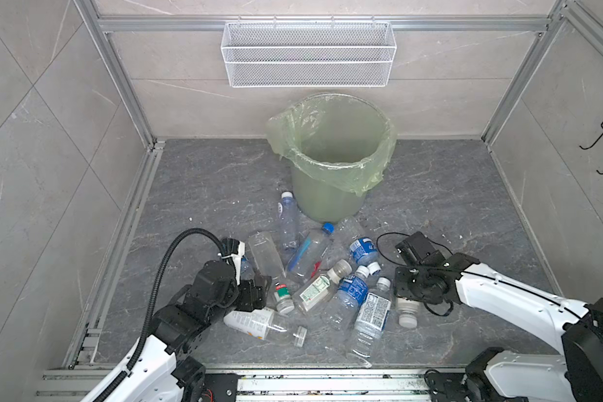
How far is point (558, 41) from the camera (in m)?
0.95
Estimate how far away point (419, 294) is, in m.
0.75
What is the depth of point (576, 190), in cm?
89.3
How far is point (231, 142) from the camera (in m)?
1.23
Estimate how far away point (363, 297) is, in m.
0.83
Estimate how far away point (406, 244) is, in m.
0.72
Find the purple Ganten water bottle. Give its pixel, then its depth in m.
(288, 212), 1.028 m
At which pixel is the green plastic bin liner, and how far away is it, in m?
(336, 136), 1.015 m
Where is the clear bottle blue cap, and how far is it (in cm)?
(312, 246), 95.7 cm
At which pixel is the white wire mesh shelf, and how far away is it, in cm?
(305, 59), 95.3 cm
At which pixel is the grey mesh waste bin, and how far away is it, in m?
(325, 201), 0.971 m
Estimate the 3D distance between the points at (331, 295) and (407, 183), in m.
0.45
